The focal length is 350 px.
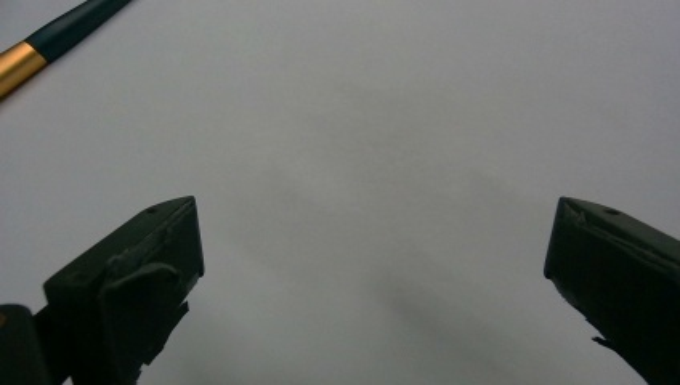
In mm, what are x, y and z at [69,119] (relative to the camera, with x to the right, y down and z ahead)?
(-169, -46, 216)

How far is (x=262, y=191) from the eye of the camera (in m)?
0.18

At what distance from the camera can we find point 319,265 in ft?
0.54

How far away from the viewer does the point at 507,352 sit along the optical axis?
14.2 cm

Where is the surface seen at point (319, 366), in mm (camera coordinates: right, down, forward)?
(-8, 73, 147)

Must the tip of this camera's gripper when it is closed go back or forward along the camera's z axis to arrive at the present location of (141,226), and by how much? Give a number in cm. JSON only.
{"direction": "back", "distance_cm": 4.2}

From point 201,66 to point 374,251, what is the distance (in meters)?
0.17

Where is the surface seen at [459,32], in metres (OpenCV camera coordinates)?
(0.075, -0.100, 0.215)

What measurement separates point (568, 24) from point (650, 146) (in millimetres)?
89

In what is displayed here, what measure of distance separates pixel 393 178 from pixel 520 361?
96 mm

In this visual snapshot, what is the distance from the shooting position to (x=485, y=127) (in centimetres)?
18.5

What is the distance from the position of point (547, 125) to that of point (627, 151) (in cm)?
3.8

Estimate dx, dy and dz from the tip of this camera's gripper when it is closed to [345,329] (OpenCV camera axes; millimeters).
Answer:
(-6, 51, 39)

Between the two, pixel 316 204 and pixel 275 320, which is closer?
pixel 275 320

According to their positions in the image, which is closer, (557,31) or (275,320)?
(275,320)

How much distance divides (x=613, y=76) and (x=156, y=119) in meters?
0.26

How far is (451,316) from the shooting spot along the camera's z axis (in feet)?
0.49

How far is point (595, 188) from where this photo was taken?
0.17m

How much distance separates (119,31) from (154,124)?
0.10m

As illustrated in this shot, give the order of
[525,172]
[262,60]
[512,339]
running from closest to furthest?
[512,339]
[525,172]
[262,60]

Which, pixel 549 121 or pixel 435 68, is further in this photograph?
pixel 435 68

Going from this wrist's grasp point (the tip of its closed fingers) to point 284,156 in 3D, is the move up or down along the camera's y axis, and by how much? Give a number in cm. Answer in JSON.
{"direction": "up", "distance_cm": 2.8}

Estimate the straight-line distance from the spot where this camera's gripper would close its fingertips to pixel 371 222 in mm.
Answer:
58

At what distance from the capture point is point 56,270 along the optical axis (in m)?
0.17

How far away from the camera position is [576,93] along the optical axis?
0.19 m

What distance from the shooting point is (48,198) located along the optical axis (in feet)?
0.64

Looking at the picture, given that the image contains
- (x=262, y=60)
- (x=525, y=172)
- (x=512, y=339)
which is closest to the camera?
(x=512, y=339)
